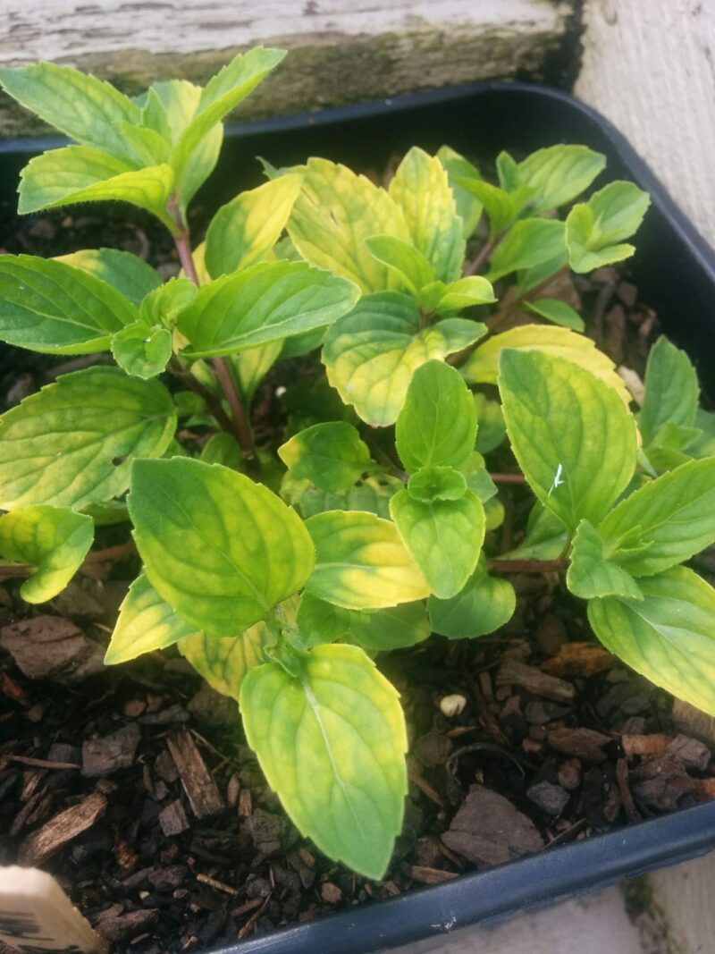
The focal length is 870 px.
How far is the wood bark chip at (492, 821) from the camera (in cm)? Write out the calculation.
Opposite edges: (461, 804), (540, 851)
Actual span ≈ 2.3 cm
Apparent span = √((540 - 461)² + (851 - 804)²) = 92 px
Depth = focal length × actual span / apparent span = 870 × 2.3 / 92 = 21.7 cm
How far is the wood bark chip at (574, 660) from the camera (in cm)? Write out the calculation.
Opposite edges: (544, 662), (614, 664)
Actual span ≈ 2.0 cm
Apparent span = √((614 - 544)² + (664 - 662)²) = 70 px
Depth = focal length × actual span / apparent span = 870 × 2.0 / 70 = 24.9 cm
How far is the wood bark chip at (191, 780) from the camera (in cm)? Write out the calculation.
Opposite edges: (179, 730), (211, 816)
Actual span ≈ 2.4 cm
Apparent span = √((211 - 179)² + (816 - 730)²) = 92 px
Depth = focal length × actual span / apparent span = 870 × 2.4 / 92 = 22.7 cm
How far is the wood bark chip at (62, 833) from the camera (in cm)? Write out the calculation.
Opposite edges: (18, 862), (106, 797)
Actual span ≈ 2.8 cm
Apparent span = √((106 - 18)² + (862 - 797)²) = 109 px
Depth = focal length × actual span / apparent span = 870 × 2.8 / 109 = 22.3 cm
